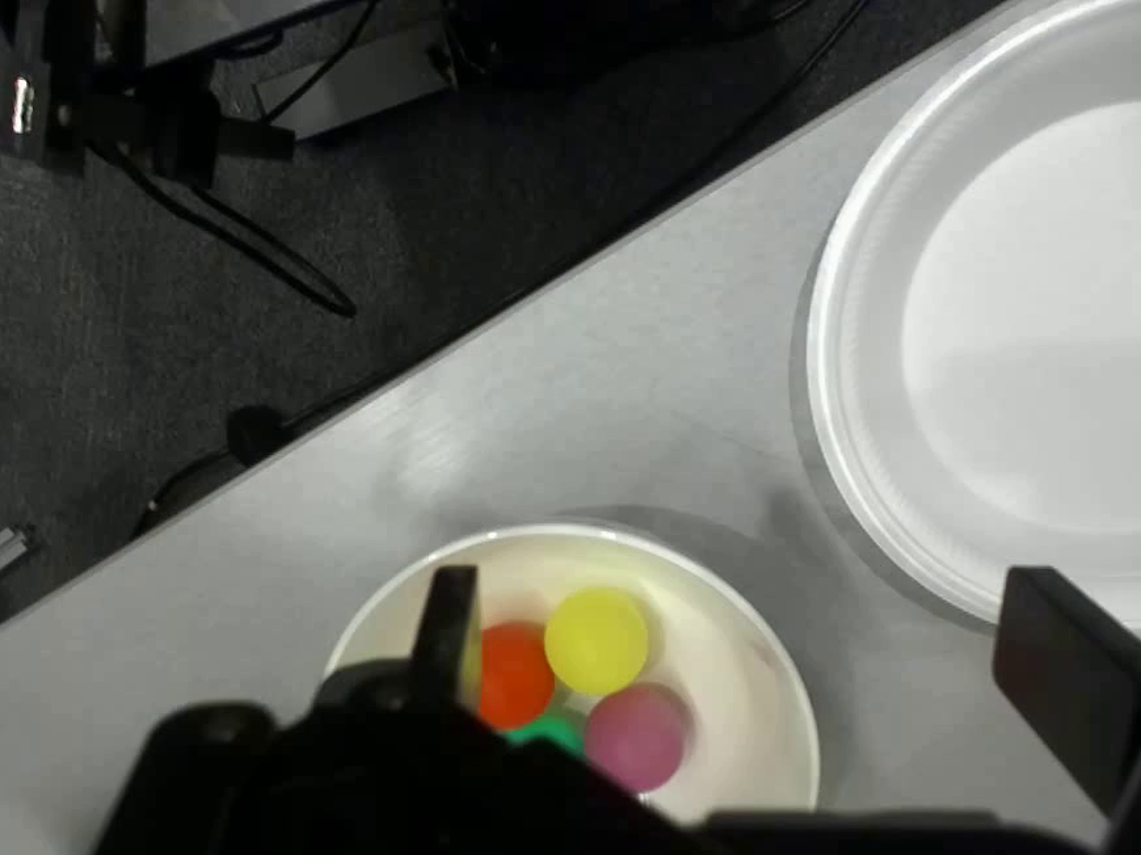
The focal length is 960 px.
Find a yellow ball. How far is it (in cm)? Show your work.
Position in the image: (593, 631)
Edge pixels: (596, 589), (596, 694)
Apparent size = 694 - 589 = 105 px
Physical size: about 3.9 cm
Depth = focal length * physical size / apparent size = 960 * 3.9 / 105 = 35.7 cm
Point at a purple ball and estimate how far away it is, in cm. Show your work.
Position in the image: (640, 719)
Edge pixels: (598, 703), (680, 764)
Apparent size = sqrt((680 - 598)^2 + (764 - 703)^2) = 102 px
Physical size: about 3.8 cm
Depth = focal length * physical size / apparent size = 960 * 3.8 / 102 = 35.8 cm
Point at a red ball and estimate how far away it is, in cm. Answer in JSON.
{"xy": [518, 679], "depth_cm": 36.7}
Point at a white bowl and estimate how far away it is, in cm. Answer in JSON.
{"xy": [721, 664], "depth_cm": 37.3}
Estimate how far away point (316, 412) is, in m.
1.19
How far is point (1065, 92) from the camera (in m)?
0.32
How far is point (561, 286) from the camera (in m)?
0.37
